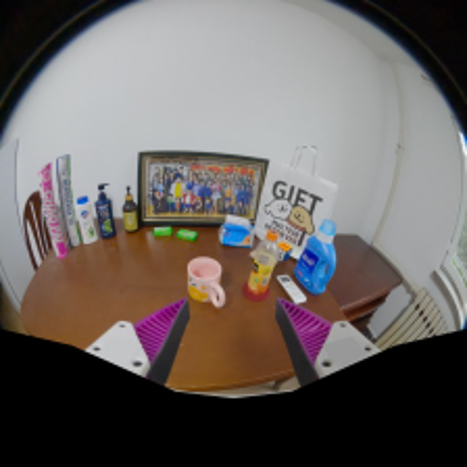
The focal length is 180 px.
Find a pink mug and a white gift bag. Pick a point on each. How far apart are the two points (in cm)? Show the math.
Pink mug: pixel (209, 284), depth ~ 46.2 cm
White gift bag: pixel (295, 201), depth ~ 69.0 cm
Offset across the image ~ 40.2 cm
Depth offset = 69.0 - 46.2 = 22.8 cm
Total distance = sqrt(offset across the image**2 + depth offset**2) = sqrt(40.2**2 + 22.8**2) = 46.2 cm
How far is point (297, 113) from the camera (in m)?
0.776
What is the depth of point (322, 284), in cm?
55.6
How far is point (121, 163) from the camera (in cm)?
72.3
